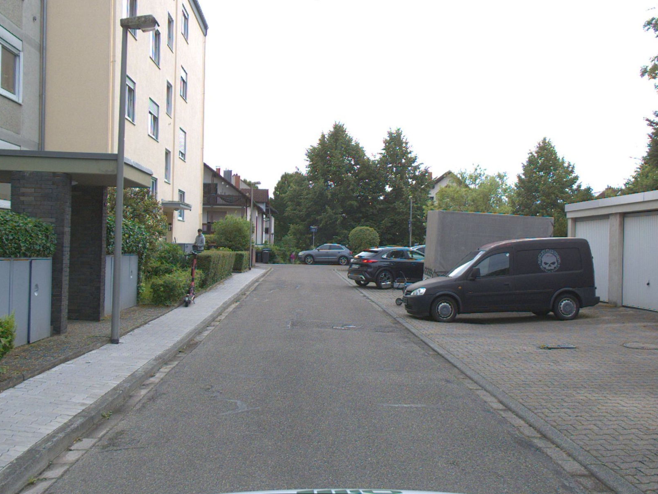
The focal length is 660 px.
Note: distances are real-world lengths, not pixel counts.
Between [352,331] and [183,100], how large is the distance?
22408 millimetres

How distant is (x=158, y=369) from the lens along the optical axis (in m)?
8.14

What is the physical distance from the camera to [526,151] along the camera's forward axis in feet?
190

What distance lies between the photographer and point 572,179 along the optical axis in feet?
184

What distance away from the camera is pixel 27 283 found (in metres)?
8.58

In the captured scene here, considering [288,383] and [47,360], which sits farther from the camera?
[47,360]

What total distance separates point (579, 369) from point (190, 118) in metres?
28.3

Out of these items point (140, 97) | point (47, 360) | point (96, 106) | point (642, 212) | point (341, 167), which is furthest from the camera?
point (341, 167)

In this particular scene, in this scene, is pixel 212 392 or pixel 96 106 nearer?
pixel 212 392

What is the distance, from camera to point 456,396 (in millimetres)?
6835

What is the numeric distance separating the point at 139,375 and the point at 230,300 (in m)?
9.88

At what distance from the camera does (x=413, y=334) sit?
1200 cm

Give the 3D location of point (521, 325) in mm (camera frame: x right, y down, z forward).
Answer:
(4001, 1540, 13889)

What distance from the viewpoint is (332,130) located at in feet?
184

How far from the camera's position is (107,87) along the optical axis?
63.8 feet

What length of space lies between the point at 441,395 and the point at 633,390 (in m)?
2.18

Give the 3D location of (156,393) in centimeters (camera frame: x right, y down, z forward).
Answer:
(-180, 146, 690)

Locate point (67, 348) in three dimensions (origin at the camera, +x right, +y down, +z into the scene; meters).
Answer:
(-3.35, 1.24, 8.44)

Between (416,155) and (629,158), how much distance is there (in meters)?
31.4

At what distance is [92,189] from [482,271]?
8140 millimetres

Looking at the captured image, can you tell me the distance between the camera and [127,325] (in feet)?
36.1

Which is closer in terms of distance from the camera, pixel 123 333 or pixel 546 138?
pixel 123 333

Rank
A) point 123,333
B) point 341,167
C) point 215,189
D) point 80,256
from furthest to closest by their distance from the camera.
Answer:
point 215,189 → point 341,167 → point 80,256 → point 123,333
